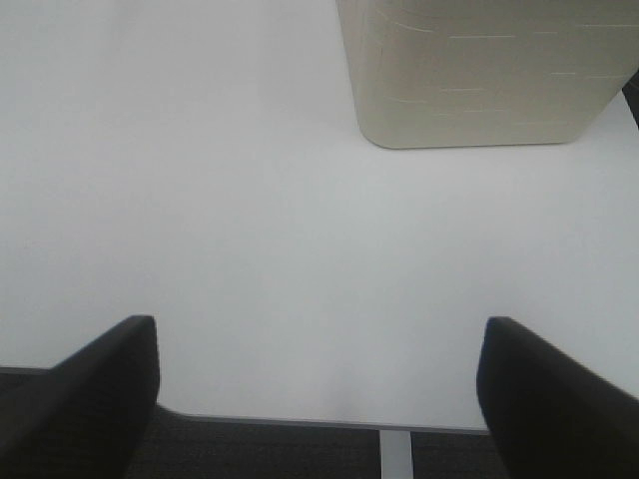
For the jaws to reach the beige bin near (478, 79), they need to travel 12.4 cm to the right, 3.8 cm up and 28.3 cm forward.
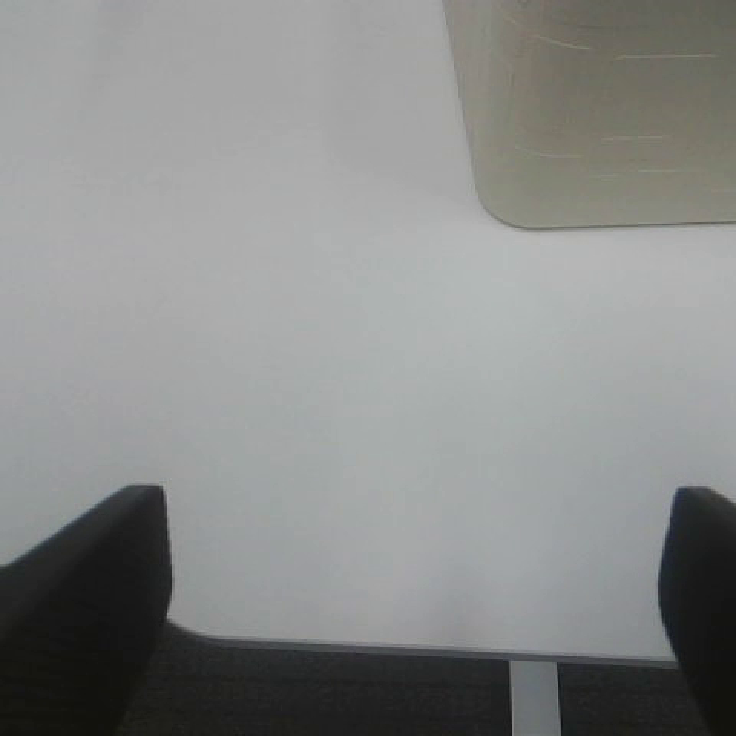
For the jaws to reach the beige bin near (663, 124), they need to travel 12.5 cm to the right, 3.7 cm up and 28.4 cm forward.
